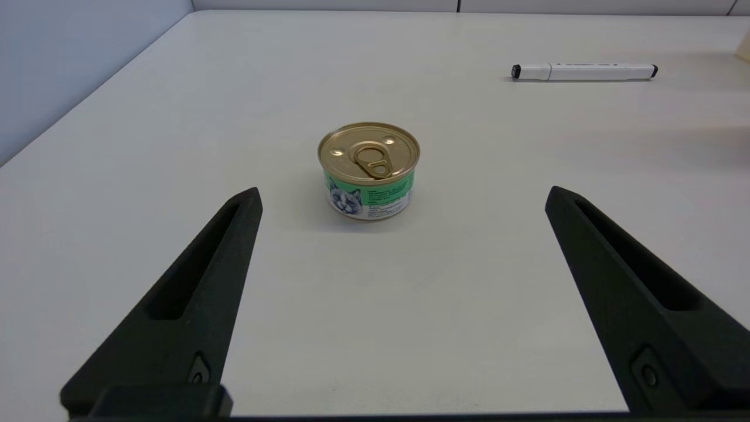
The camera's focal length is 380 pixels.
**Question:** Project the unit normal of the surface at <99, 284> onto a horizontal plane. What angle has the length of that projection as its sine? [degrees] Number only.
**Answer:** 0

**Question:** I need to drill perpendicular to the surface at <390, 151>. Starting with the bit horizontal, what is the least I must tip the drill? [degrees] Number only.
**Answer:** 84

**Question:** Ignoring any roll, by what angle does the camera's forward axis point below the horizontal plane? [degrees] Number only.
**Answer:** 43

